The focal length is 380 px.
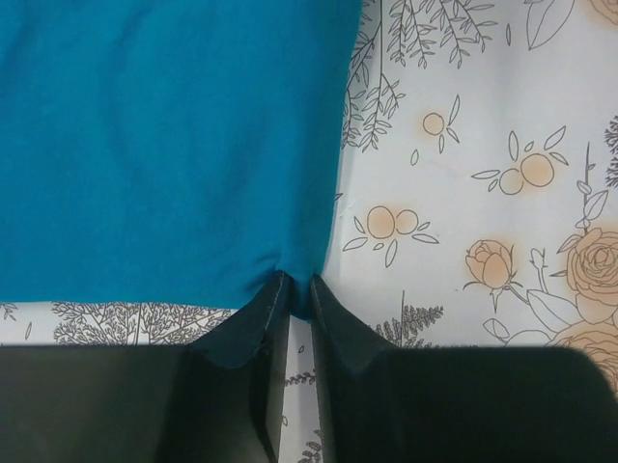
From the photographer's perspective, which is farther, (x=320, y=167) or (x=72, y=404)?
(x=320, y=167)

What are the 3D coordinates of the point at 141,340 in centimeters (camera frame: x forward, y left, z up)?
(16.5, 7.0, -4.6)

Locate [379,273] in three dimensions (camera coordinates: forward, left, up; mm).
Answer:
(150, -31, -15)

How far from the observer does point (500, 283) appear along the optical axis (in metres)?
0.143

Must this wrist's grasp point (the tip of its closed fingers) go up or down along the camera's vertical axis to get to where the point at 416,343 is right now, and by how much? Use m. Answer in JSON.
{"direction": "down", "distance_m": 0.025}

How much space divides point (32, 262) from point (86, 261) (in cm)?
2.6

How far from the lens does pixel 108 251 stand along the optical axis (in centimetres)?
16.1

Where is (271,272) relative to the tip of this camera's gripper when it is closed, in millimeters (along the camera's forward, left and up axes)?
(4, 11, 3)

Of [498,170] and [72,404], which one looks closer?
[72,404]

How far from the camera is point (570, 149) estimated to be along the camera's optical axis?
0.139 metres

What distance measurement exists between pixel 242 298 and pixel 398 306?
63mm

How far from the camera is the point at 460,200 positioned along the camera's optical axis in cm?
14.5

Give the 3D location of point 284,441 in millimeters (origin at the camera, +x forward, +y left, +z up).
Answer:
(156, 7, -86)

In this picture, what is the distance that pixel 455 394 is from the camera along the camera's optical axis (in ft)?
0.101

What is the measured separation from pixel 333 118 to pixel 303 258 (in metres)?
0.057

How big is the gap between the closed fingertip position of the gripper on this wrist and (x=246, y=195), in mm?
40

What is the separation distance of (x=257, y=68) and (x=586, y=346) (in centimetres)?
16.4

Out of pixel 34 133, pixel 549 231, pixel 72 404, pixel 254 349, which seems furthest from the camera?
pixel 34 133

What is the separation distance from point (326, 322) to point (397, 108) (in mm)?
95

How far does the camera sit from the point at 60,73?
0.521 ft

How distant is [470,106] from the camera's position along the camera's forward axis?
0.144 m

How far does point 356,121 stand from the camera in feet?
0.492

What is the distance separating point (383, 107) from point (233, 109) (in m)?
0.060

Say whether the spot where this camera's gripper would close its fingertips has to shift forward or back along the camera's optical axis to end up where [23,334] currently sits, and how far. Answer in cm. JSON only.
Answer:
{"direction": "forward", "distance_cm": 2.4}

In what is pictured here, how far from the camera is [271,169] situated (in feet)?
0.491

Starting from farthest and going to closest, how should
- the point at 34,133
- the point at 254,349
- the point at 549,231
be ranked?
the point at 34,133, the point at 549,231, the point at 254,349

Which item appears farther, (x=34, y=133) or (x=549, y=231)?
(x=34, y=133)
